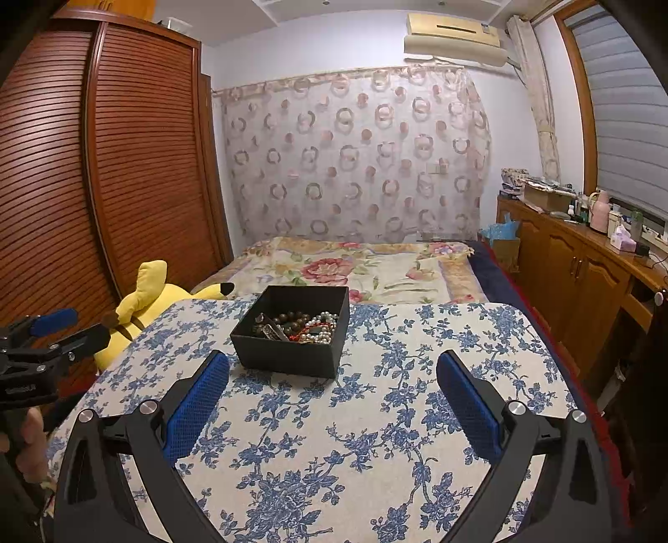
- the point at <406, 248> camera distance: 55.8 inches.
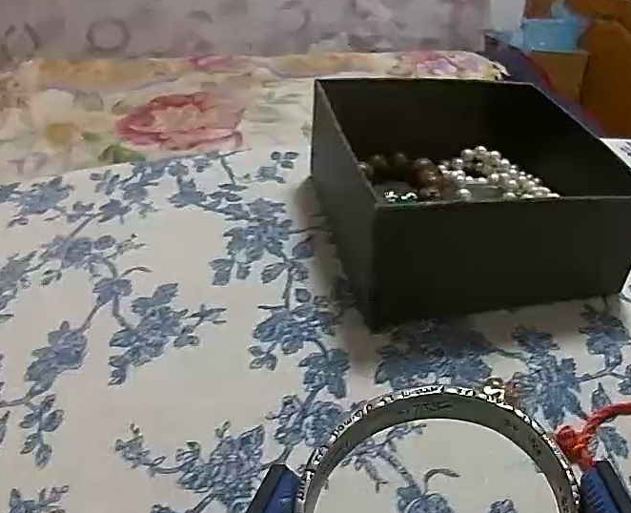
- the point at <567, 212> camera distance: 8.4 inches.
